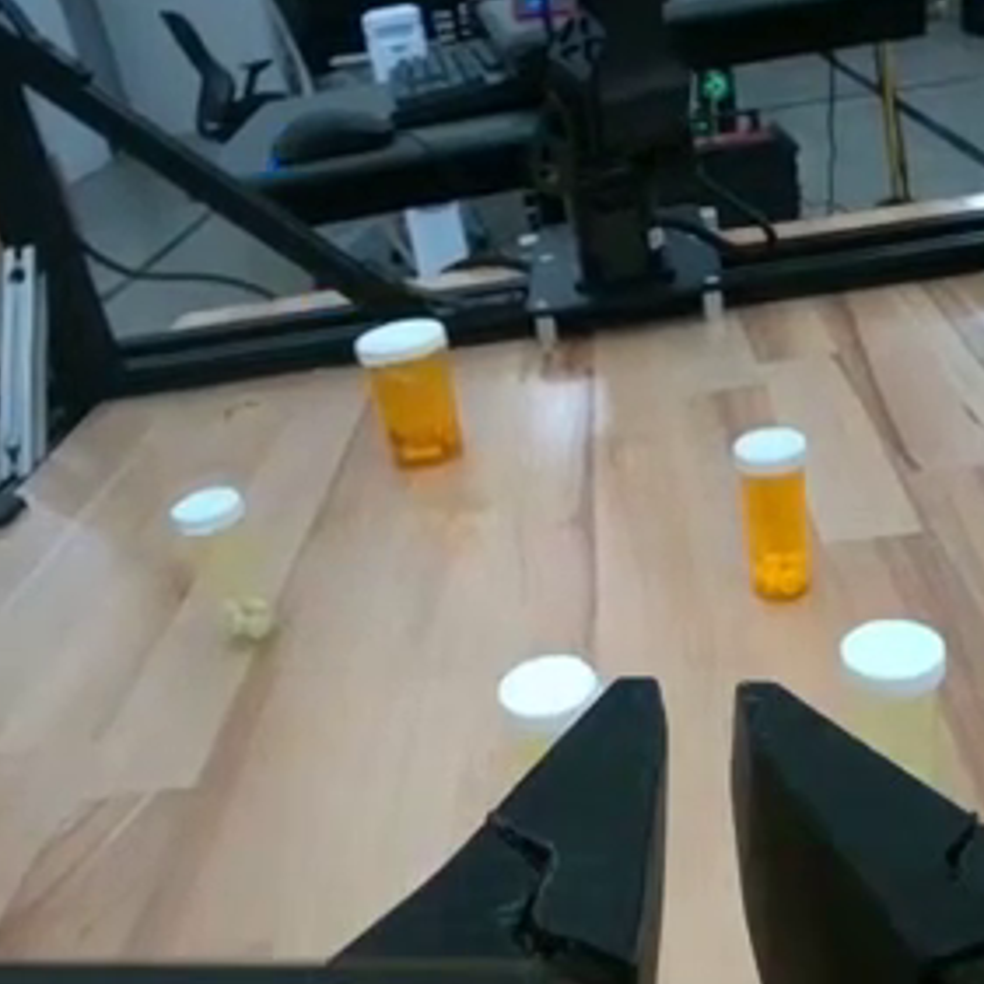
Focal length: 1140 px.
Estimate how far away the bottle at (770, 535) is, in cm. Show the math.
Actual size ≈ 6.5 cm
Endpoints: (770, 428), (770, 597)
Apparent size = 597 - 428 = 169 px
Distance = focal length · actual size / apparent size = 1140 · 6.5 / 169 = 43.8 cm
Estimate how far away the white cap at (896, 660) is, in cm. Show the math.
Actual size ≈ 2.5 cm
Endpoints: (842, 660), (943, 660)
Apparent size = 943 - 842 = 101 px
Distance = focal length · actual size / apparent size = 1140 · 2.5 / 101 = 28.2 cm
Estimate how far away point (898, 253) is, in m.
0.719
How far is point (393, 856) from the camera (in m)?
0.340
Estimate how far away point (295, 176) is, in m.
0.820
